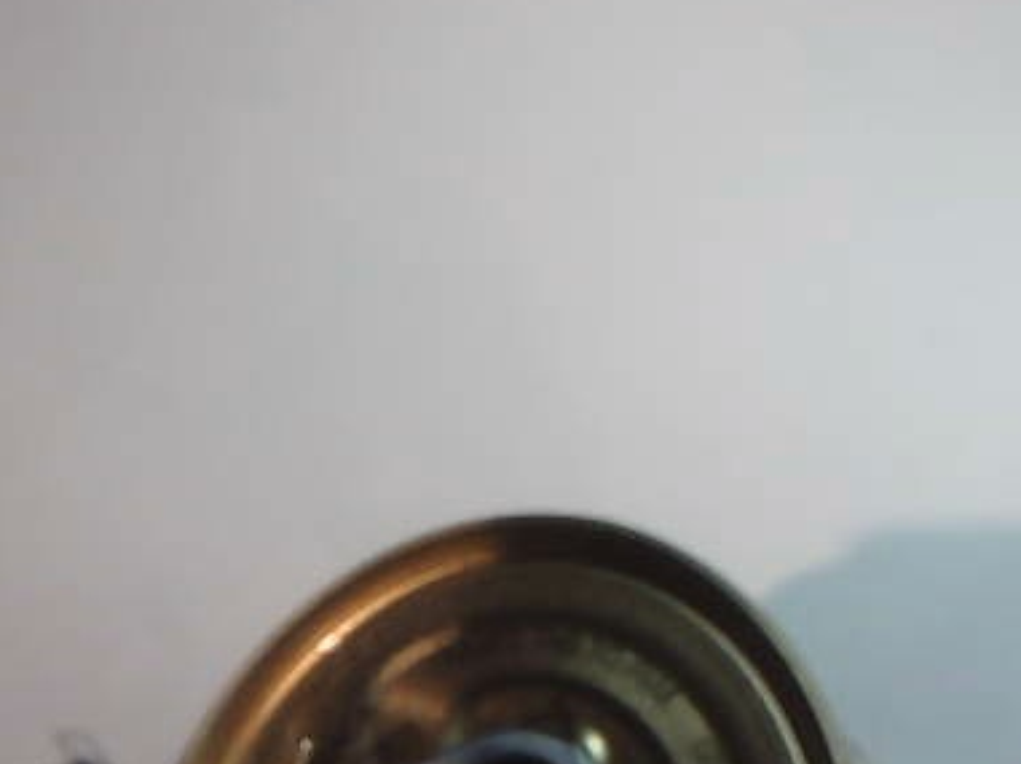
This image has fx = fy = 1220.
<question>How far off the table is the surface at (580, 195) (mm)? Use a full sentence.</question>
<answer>Measured up from the table, the surface at (580, 195) is at 0 mm.</answer>
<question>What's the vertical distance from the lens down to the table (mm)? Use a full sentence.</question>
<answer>The lens's height over the table is 267 mm.</answer>
